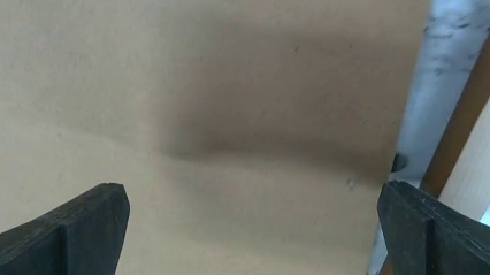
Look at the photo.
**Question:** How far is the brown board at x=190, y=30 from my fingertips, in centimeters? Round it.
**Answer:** 6 cm away.

